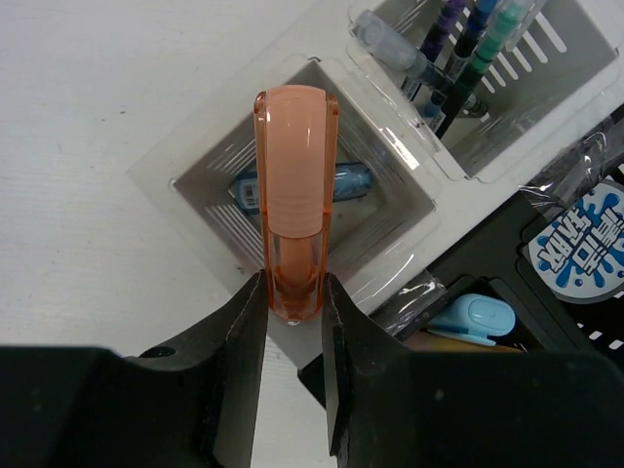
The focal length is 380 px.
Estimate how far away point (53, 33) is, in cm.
26.7
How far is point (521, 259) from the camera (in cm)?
15.3
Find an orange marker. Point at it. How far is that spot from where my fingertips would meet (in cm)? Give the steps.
Where the fingertips would meet: at (296, 282), depth ~ 14.9 cm
Orange marker: at (295, 116), depth ~ 11.7 cm
Forward = object depth - fingertip depth = 11.7 - 14.9 = -3.2 cm
Right of the fingertips ~ 0.1 cm
Down from the fingertips ~ -5.4 cm
Total distance = sqrt(forward**2 + right**2 + down**2) = sqrt((-3.2)**2 + 0.1**2 + (-5.4)**2) = 6.3 cm
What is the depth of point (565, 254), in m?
0.189
